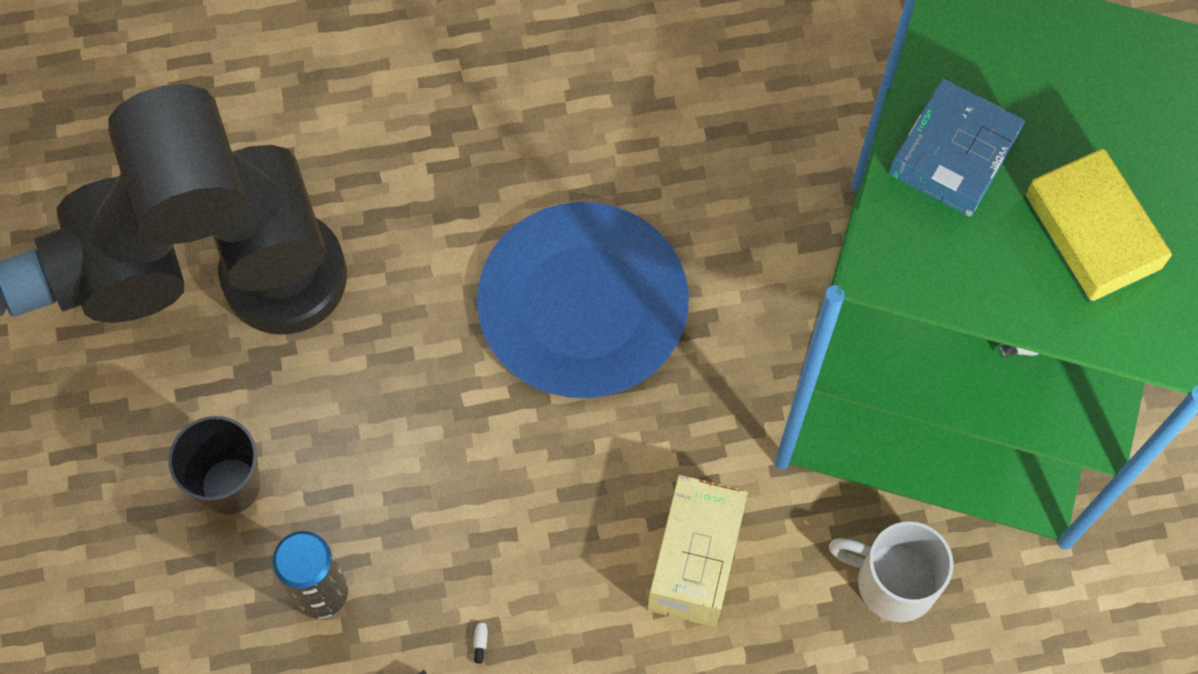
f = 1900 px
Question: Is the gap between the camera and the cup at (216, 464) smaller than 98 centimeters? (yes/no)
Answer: No.

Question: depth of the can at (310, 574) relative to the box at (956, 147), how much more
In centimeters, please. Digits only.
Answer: 23

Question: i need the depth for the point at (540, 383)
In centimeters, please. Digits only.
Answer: 189

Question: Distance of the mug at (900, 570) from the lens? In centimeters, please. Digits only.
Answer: 183

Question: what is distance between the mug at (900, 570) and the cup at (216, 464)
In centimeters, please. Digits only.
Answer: 68

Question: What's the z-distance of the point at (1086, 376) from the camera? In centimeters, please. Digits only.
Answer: 167

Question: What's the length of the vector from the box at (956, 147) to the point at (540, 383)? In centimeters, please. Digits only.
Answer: 57

